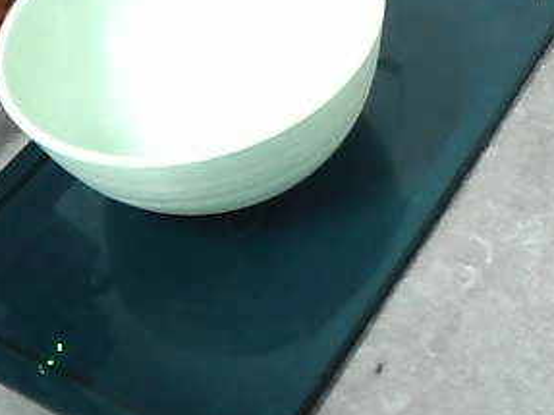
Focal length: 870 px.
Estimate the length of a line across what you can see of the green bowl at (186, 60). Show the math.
Actual size: about 12.9 cm
Opposite edges: (4, 25), (371, 77)
Size in the image = sqrt((371 - 4)^2 + (77 - 25)^2) = 371 px
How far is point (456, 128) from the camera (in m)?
0.327
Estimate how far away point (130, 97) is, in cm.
33.9
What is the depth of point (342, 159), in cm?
33.2
